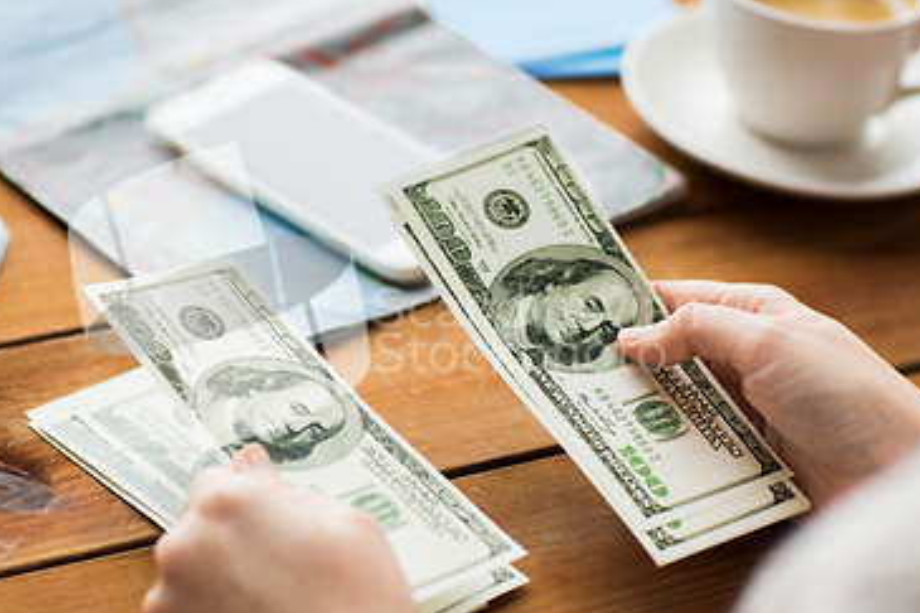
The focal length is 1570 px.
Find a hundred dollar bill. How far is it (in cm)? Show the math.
Position in the image: (160, 500)
Edges: (44, 404), (487, 601)
Apparent size = √((487 - 44)² + (601 - 404)²) = 485 px
Actual size ≈ 13.6 cm
Depth = focal length × actual size / apparent size = 1570 × 13.6 / 485 = 44.0 cm
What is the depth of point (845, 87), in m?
0.54
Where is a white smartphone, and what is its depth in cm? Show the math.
Position in the image: (301, 157)
Edges: (190, 89), (422, 273)
Apparent size = √((422 - 190)² + (273 - 89)²) = 296 px
Actual size ≈ 10.3 cm
Depth = focal length × actual size / apparent size = 1570 × 10.3 / 296 = 54.6 cm
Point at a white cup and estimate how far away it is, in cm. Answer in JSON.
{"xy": [822, 51], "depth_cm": 52.8}
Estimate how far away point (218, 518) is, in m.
0.38
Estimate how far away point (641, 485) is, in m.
0.42
